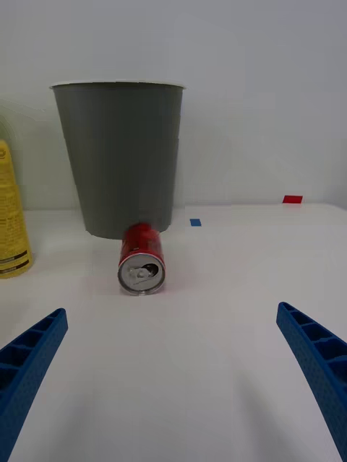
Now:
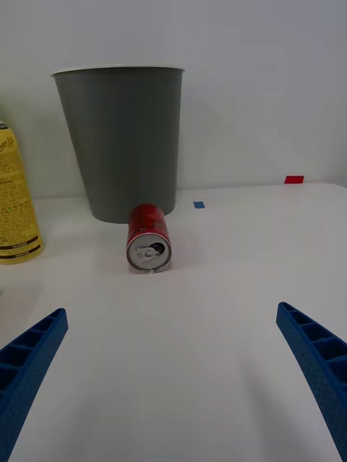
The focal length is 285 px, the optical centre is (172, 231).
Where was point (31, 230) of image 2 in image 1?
[20, 245]
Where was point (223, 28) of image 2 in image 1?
[225, 48]
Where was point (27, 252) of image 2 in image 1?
[14, 267]
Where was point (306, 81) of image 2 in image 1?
[306, 103]
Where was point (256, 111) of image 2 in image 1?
[256, 130]
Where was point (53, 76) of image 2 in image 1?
[52, 88]
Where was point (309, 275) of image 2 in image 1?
[308, 302]
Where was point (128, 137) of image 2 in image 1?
[125, 152]
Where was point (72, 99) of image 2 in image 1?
[70, 113]
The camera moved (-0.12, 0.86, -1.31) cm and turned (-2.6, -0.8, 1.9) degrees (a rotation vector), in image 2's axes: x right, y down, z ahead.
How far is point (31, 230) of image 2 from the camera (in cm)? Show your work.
In image 1: (20, 245)
Lens distortion: small
Without the rotation = (20, 245) rotated by (2.6, 0.8, -1.9) degrees = (26, 237)
Disparity in y = 237 - 230 = 7 px, too small to triangulate
Depth: about 36.6 cm
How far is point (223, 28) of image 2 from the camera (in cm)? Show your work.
In image 1: (225, 48)
Lens distortion: too large to triangulate
Depth: about 50.8 cm
